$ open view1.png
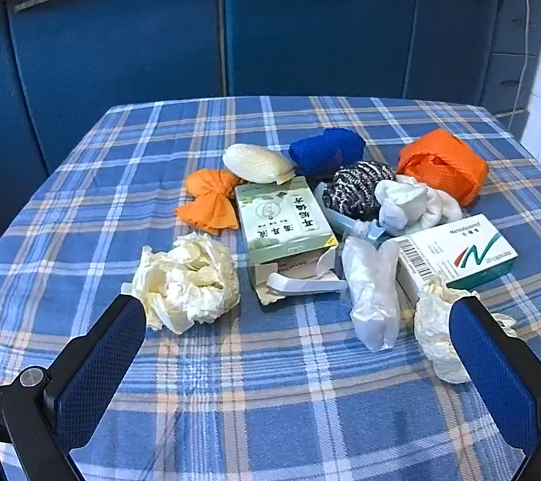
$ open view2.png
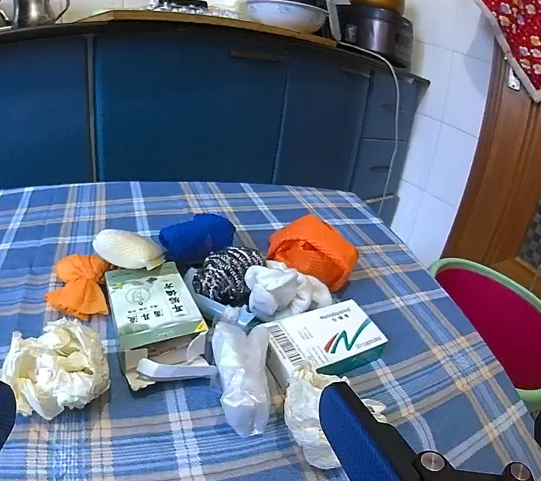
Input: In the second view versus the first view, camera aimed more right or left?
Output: right
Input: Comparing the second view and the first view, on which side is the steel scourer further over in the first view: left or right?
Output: right
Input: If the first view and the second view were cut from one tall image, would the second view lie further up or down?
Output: up
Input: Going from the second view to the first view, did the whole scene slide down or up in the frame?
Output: up
